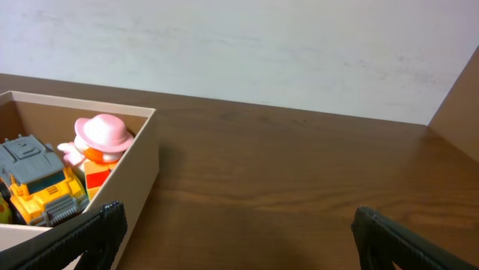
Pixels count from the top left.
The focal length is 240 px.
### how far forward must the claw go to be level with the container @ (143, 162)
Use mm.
167 millimeters.

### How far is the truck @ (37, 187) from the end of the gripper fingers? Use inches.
9.4 inches.

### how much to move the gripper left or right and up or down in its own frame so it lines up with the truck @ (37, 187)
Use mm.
195 millimeters left, then 73 millimeters down.

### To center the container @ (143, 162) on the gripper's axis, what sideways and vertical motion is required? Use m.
0.109 meters left, then 0.074 meters down.

